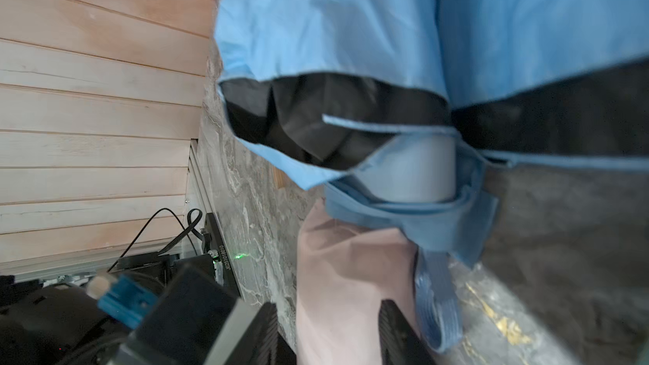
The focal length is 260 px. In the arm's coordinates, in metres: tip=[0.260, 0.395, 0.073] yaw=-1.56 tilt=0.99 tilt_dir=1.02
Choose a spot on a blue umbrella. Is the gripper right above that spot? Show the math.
Blue umbrella: at (336, 19)
Going straight down, the gripper lands at: (367, 302)
Gap right in the image ≈ 0.023 m, ignoring height (the point only appears left of the landing spot because of the viewpoint)
Gap up in the image ≈ 0.087 m
Image right, in the arm's axes = (cos(yaw), sin(yaw)) = (cos(-1.56), sin(-1.56)) = (0.011, -1.000)
Image up, in the arm's axes = (-sin(yaw), cos(yaw)) = (1.000, 0.011)
Move = gap right × image right + gap up × image up = 0.023 × (0.011, -1.000) + 0.087 × (1.000, 0.011) = (0.087, -0.022) m
Goal = tip + move = (0.260, 0.395) + (0.087, -0.022) = (0.347, 0.373) m
Length of the move = √(0.087² + (-0.022)²) = 0.090 m
Lined up (within 0.02 m)? 0.090 ≥ 0.02, so no
